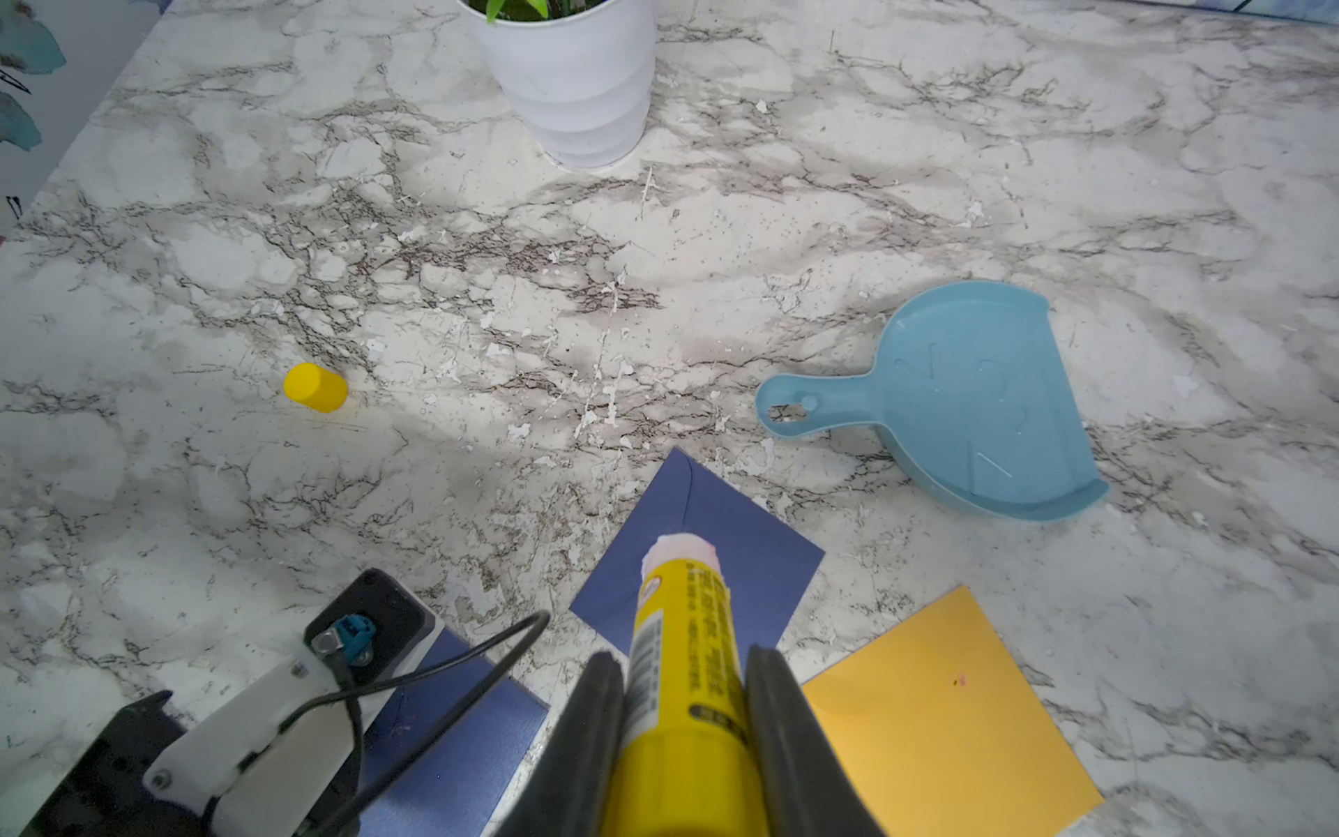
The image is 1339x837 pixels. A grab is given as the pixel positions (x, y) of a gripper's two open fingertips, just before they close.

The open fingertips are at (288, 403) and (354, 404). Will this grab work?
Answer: Yes

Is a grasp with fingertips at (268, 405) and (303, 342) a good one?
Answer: No

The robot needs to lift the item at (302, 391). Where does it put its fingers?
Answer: [[304, 423], [344, 362]]

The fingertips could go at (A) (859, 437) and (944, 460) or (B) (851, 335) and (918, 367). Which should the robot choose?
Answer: B

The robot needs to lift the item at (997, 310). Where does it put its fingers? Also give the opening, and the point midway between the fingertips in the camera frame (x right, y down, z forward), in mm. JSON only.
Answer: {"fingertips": [[837, 337], [929, 376]], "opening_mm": 62, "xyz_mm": [138, -37, 309]}

